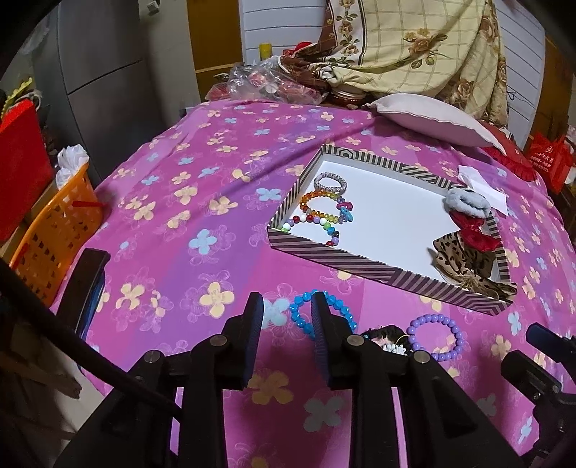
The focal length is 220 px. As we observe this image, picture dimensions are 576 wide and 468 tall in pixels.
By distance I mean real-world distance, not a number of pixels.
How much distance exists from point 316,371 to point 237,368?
0.144 meters

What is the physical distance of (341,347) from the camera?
76 mm

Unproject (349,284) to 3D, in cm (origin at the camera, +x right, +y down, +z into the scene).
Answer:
(6.8, 4.9, 23.9)

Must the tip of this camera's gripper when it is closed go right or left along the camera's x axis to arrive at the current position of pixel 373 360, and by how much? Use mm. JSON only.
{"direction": "right", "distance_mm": 30}

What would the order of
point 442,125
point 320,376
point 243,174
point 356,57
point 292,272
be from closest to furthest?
1. point 320,376
2. point 292,272
3. point 243,174
4. point 442,125
5. point 356,57

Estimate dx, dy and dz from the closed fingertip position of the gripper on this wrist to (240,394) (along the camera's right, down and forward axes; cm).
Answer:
(-4.4, 10.7, 3.5)

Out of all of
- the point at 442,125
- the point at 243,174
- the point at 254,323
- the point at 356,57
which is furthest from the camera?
the point at 356,57

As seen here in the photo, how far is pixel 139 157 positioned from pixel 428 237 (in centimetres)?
69.2

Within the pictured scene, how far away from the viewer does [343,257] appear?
226mm

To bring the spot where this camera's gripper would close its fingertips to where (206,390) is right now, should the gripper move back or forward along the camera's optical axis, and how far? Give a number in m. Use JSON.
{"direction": "back", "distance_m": 0.078}

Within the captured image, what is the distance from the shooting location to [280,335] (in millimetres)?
205

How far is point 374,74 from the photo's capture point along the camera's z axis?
689mm

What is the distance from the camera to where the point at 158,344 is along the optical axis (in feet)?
0.632

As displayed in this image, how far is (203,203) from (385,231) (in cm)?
27.0

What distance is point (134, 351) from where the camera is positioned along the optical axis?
183 mm

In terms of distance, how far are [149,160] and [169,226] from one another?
0.312 metres

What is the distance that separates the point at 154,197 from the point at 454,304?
0.505 meters

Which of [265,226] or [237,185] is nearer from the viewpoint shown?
[265,226]

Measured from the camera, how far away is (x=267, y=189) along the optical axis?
35.1 centimetres

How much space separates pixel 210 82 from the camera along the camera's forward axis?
1.033 meters

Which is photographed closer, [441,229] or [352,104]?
[441,229]

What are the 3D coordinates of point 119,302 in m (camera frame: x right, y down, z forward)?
(-0.222, 0.080, 0.221)

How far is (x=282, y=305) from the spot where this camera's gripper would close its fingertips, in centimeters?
10.1

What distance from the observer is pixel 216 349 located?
71mm

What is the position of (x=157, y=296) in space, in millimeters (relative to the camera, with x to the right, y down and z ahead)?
(-160, 67, 231)

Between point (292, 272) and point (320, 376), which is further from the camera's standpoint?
point (292, 272)
